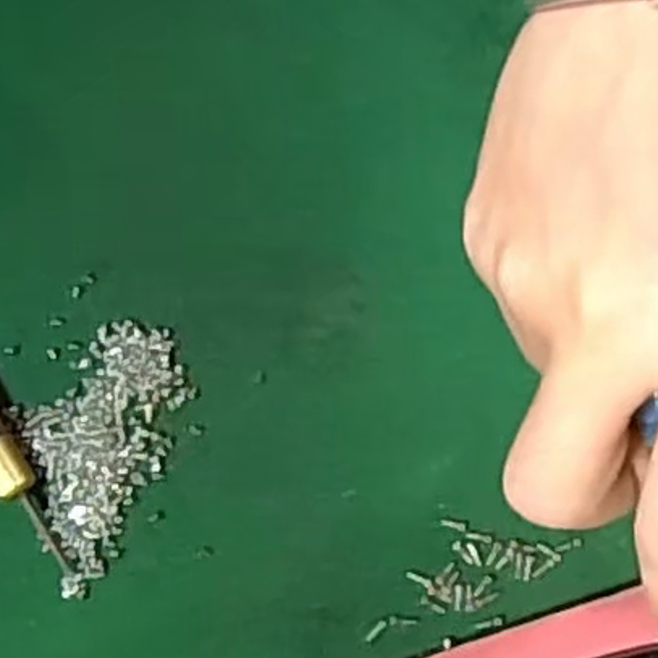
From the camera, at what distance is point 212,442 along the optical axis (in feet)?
0.778

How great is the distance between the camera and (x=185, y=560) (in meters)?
0.231

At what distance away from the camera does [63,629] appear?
0.225m

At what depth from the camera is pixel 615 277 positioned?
183 mm

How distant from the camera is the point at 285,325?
9.63 inches

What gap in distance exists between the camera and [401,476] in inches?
9.38

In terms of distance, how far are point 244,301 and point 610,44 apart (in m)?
0.098

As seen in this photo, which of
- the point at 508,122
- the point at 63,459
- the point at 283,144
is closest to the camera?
the point at 508,122

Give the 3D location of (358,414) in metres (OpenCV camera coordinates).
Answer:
(0.006, 0.019, 0.241)

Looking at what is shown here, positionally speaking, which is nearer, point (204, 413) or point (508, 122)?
point (508, 122)

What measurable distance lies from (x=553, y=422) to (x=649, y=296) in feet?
0.097

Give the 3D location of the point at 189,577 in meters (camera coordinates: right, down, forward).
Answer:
(-0.031, 0.054, 0.230)

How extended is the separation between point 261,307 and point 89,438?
4.9 cm

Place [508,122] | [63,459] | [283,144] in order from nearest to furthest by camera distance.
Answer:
[508,122]
[63,459]
[283,144]

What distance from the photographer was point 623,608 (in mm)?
227

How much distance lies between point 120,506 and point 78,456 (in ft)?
0.048

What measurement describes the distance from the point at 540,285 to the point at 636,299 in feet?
0.060

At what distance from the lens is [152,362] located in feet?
0.785

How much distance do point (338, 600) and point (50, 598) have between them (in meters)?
0.063

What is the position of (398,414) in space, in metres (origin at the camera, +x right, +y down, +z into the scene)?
(0.015, 0.019, 0.242)

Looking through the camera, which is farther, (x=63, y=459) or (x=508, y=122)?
(x=63, y=459)

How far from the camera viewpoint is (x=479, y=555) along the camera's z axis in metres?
0.235
